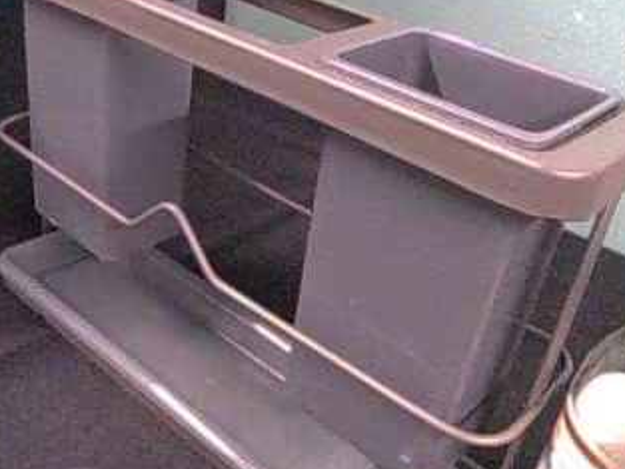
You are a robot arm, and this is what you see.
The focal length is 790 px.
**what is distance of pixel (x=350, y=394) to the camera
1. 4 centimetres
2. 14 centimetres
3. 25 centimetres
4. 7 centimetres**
3

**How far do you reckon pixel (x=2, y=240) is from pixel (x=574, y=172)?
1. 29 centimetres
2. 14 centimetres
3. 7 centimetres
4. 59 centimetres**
1

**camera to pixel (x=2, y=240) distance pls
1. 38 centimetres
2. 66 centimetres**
1

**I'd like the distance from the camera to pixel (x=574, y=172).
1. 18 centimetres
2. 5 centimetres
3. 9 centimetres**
1

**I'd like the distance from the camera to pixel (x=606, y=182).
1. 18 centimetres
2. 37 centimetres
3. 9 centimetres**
1

